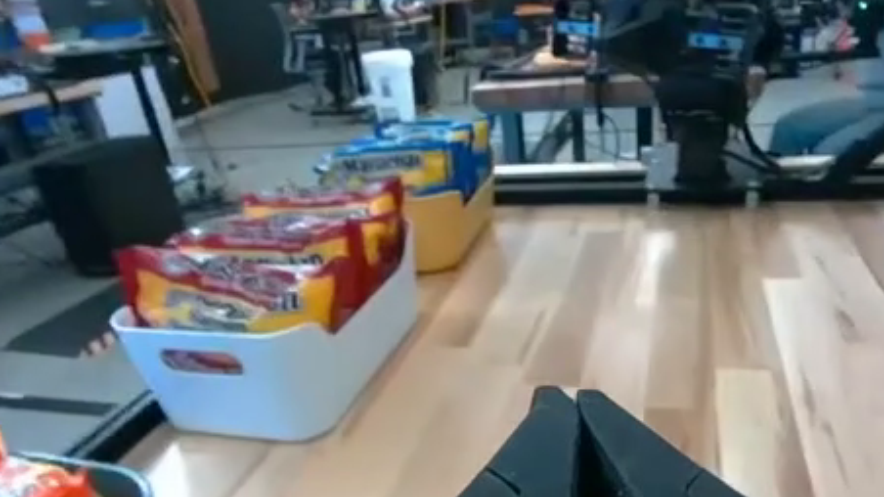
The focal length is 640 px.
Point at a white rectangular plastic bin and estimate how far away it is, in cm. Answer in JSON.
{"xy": [294, 388], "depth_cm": 37.7}
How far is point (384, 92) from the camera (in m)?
5.391
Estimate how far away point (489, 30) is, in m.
5.027
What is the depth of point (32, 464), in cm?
22.3
